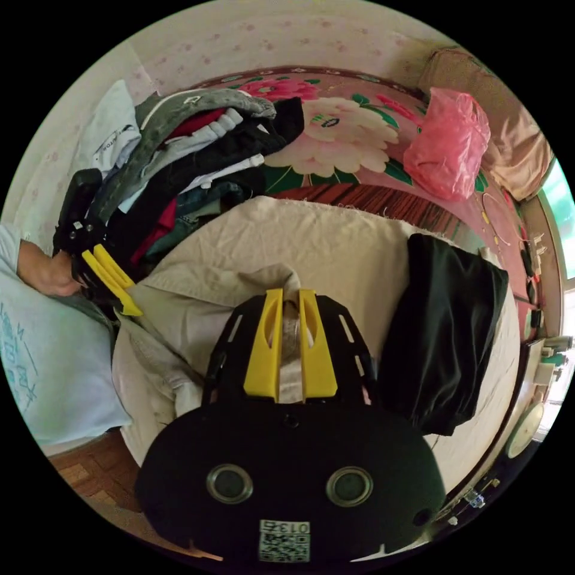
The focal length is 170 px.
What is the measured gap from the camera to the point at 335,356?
71 mm

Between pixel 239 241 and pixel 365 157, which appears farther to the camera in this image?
pixel 365 157

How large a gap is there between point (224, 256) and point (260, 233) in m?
0.061

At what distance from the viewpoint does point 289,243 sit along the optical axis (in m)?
0.223

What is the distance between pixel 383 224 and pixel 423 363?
195 millimetres

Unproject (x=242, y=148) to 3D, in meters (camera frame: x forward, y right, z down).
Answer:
(0.239, -0.085, -0.268)

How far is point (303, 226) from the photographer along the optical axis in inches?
8.91

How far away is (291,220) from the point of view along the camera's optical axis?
0.231 m

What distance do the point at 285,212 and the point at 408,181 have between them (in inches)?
13.68

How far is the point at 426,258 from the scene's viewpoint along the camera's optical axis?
0.543 feet

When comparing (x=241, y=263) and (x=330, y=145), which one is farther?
(x=330, y=145)

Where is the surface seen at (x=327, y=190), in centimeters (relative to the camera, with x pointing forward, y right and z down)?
(24.1, 6.6, -16.6)

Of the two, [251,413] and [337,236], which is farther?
[337,236]

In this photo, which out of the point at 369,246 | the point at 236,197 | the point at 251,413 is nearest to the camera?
the point at 251,413

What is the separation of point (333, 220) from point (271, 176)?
22.0 cm

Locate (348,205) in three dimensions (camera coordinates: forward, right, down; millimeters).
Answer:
(228, 92, -131)

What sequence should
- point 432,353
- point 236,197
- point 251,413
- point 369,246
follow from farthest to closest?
1. point 236,197
2. point 369,246
3. point 432,353
4. point 251,413

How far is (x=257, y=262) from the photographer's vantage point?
22.4 centimetres

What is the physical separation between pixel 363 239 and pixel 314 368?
202mm

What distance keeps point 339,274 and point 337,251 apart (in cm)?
3.2

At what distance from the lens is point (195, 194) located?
280mm

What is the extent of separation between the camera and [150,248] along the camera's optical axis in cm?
29.5

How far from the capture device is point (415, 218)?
0.688 ft
